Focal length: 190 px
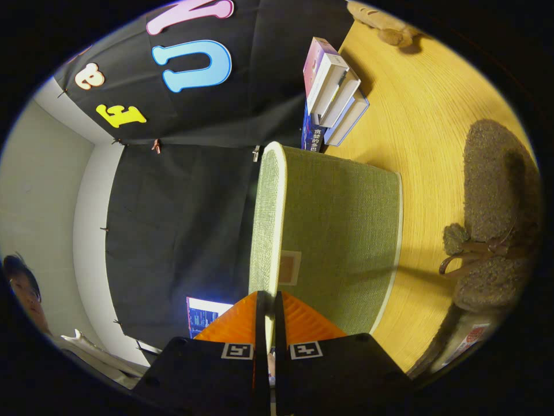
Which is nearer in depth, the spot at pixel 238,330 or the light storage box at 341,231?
The spot at pixel 238,330.
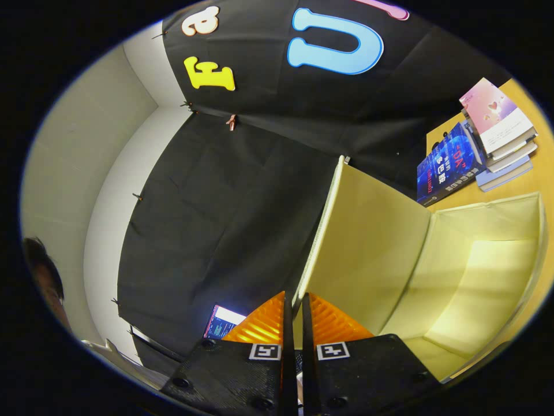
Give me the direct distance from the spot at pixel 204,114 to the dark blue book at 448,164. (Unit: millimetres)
Approx. 1546 mm.
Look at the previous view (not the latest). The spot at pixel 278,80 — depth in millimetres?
Approx. 592 mm.
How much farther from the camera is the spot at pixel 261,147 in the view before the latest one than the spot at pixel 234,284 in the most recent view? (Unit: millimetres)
303 mm.
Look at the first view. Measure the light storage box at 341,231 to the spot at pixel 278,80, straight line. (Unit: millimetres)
Approx. 734 mm.
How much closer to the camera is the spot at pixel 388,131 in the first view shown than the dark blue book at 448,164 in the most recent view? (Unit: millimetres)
71 mm.
